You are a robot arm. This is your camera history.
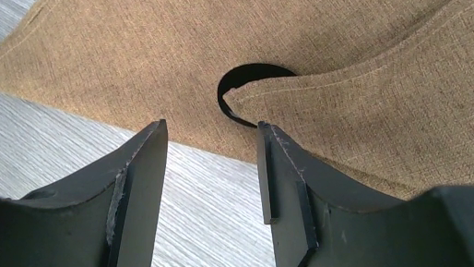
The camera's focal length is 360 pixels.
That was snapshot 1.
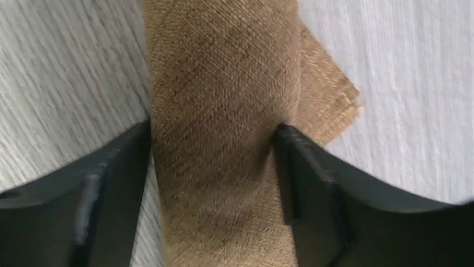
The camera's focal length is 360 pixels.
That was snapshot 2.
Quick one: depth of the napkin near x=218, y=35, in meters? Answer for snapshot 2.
0.124
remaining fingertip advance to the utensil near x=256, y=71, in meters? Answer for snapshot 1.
0.059
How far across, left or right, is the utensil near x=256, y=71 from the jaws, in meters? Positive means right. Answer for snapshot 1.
0.024
